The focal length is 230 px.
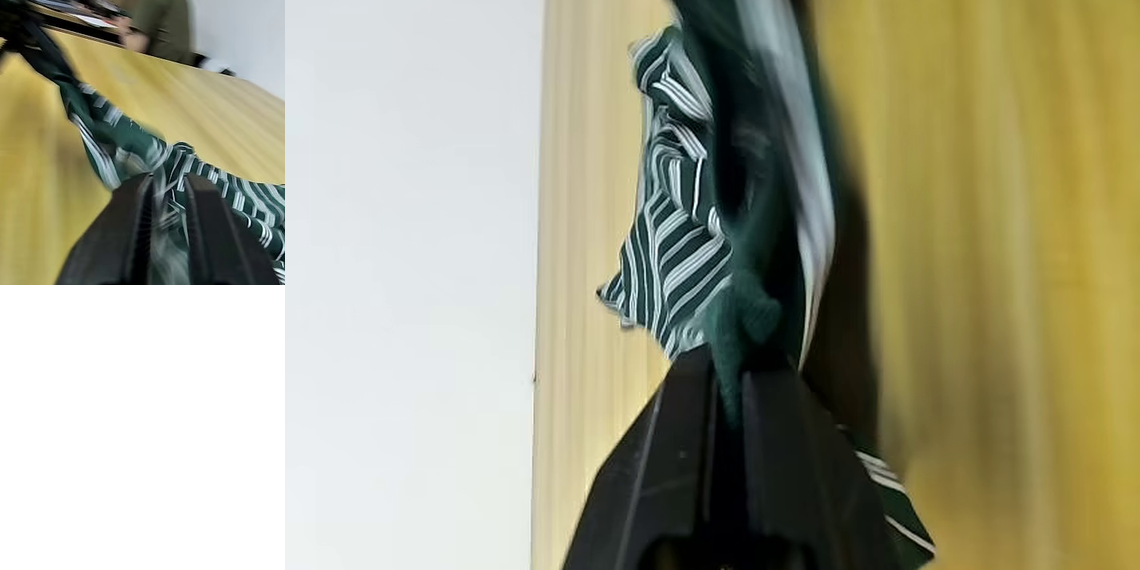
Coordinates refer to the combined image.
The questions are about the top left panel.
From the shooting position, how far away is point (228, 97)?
71.1cm

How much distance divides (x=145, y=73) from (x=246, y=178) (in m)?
0.47

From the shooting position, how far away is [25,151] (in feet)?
0.94

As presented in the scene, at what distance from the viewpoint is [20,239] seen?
0.646 ft

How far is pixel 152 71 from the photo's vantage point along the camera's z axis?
74.0 cm

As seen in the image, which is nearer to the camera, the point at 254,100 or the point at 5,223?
the point at 5,223

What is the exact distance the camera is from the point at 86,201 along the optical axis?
0.24m

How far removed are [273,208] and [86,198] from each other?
0.747 ft

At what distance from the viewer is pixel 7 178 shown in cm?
24.7

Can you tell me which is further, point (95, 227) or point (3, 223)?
point (3, 223)

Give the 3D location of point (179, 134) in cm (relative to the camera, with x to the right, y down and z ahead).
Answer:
(6.9, -1.5, 42.3)

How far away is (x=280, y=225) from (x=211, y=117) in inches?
12.70

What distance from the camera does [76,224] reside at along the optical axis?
215 mm

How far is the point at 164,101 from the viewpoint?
1.808ft

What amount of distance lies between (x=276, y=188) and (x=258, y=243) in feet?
1.04

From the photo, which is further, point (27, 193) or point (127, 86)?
point (127, 86)

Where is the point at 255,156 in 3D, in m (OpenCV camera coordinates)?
(0.215, 0.027, 0.415)
